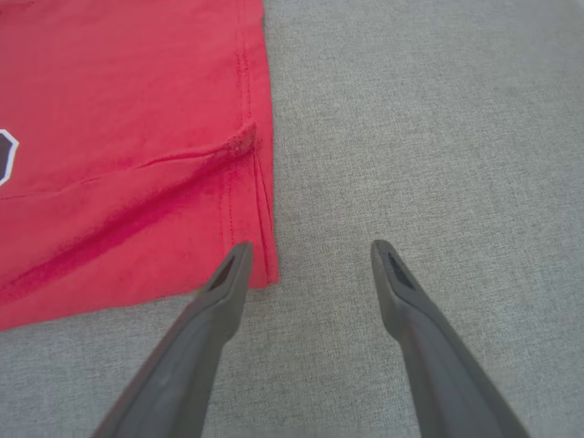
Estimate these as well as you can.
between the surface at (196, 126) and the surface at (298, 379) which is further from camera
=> surface at (196, 126)
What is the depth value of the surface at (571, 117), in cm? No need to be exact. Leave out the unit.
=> 17
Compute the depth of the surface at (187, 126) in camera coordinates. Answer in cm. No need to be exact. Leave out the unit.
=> 18
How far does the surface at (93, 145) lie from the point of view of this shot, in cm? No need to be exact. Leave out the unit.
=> 18
